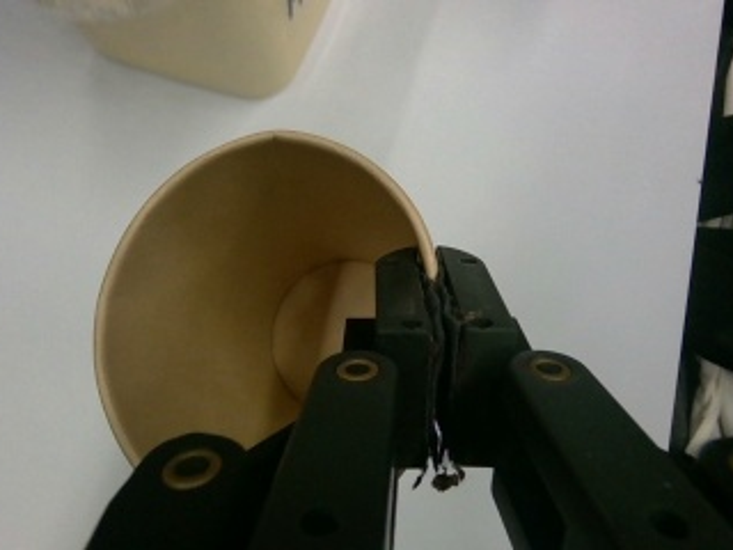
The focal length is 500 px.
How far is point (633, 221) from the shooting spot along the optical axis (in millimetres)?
283

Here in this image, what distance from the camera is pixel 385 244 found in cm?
16.5

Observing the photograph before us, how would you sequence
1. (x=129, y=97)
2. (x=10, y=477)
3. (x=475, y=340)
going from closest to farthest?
1. (x=475, y=340)
2. (x=10, y=477)
3. (x=129, y=97)

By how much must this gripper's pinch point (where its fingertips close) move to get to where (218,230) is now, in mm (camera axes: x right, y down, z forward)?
(-55, -15, 32)

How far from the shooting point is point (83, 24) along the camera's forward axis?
0.947 ft

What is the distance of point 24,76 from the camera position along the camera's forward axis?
1.071 ft

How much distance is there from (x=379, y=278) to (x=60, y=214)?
27.3cm

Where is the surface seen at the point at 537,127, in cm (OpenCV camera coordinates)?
(10.5, -9.1, 30.2)

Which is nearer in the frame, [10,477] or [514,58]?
[10,477]

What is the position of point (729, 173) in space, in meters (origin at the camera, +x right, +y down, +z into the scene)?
(0.221, -0.062, 0.295)

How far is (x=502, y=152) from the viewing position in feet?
0.979

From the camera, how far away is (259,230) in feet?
0.523

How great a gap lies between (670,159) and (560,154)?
66 millimetres

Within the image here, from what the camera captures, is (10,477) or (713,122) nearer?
(10,477)

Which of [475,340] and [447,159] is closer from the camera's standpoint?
[475,340]

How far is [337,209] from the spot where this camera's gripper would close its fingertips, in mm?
52

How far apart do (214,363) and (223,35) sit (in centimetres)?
18.8

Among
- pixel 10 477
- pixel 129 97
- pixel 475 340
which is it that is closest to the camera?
pixel 475 340

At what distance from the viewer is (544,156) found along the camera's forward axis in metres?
0.297

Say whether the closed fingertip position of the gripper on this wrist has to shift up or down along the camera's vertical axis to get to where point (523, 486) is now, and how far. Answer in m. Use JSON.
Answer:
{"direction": "down", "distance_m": 0.029}

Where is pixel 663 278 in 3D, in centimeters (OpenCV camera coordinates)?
(16.6, 0.2, 27.3)

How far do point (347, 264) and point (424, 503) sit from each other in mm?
135

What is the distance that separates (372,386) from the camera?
0.070m

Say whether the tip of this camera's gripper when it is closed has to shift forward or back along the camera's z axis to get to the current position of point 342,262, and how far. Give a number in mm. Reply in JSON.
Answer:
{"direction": "forward", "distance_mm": 79}

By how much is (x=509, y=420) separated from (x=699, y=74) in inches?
13.26

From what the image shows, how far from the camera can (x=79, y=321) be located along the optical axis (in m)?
0.280

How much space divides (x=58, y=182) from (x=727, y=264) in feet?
1.309
